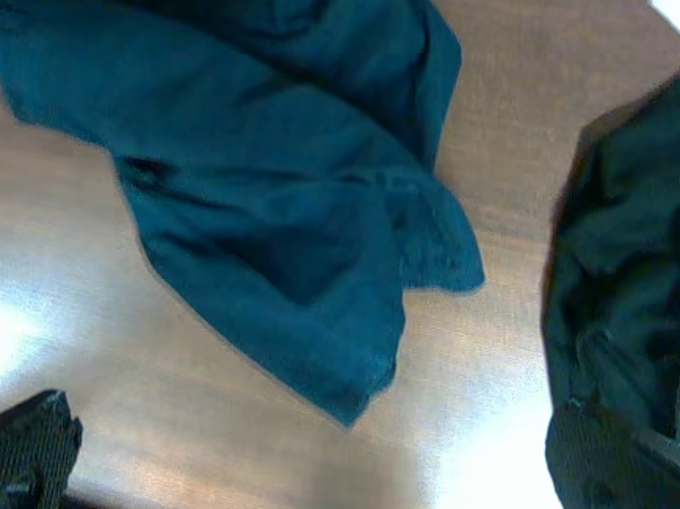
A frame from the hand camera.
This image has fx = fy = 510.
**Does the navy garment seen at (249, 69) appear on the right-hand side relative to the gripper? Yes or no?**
No

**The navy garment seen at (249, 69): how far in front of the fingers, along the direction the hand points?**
Around 0.283 m to go.

